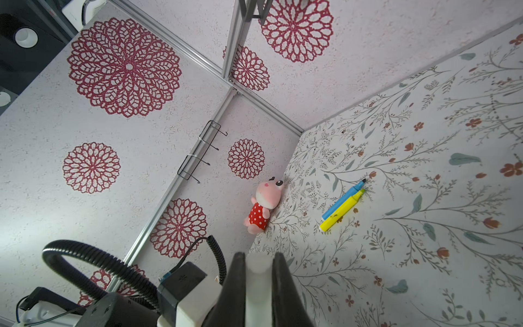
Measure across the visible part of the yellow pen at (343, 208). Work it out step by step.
True size ≈ 11.6 cm
Opposite edges: (321, 229), (364, 189)
Apparent size = sqrt((364 - 321)^2 + (229 - 189)^2) = 59 px
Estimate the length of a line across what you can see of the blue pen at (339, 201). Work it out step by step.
True size ≈ 11.7 cm
Opposite edges: (322, 217), (365, 179)
Apparent size = sqrt((365 - 322)^2 + (217 - 179)^2) = 57 px
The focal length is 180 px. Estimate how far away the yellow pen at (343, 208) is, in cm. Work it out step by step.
Distance from the camera = focal length * true size / apparent size = 180 * 11.6 / 59 = 35.4 cm
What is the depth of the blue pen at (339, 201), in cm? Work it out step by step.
Distance from the camera = focal length * true size / apparent size = 180 * 11.7 / 57 = 36.9 cm
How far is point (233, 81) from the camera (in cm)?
81.2
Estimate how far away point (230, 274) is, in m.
0.08
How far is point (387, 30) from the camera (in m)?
0.39
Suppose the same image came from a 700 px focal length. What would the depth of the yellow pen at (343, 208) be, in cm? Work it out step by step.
Distance from the camera = focal length * true size / apparent size = 700 * 11.6 / 59 = 137.6 cm
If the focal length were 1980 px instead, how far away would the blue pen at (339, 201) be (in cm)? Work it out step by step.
Distance from the camera = focal length * true size / apparent size = 1980 * 11.7 / 57 = 406.4 cm
